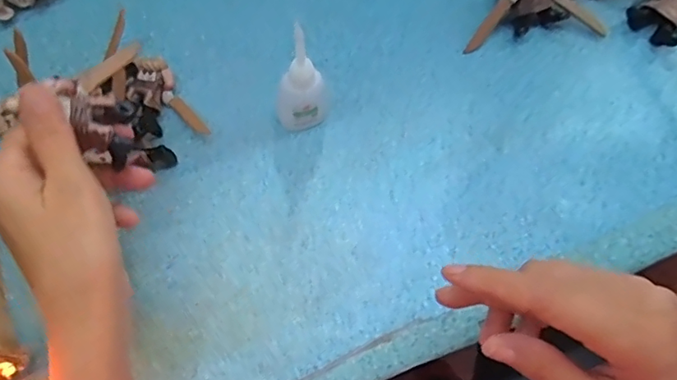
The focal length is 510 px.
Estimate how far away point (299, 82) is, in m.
0.302
